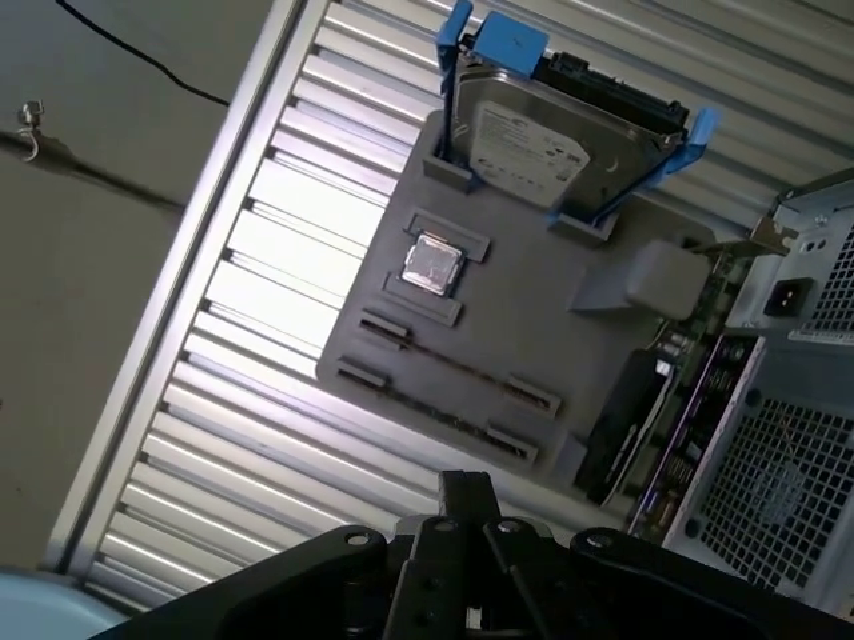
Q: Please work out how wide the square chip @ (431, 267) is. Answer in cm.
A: 4 cm
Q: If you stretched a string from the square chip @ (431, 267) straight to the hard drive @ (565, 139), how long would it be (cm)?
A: 13 cm
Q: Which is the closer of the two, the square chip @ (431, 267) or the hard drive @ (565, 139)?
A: the hard drive
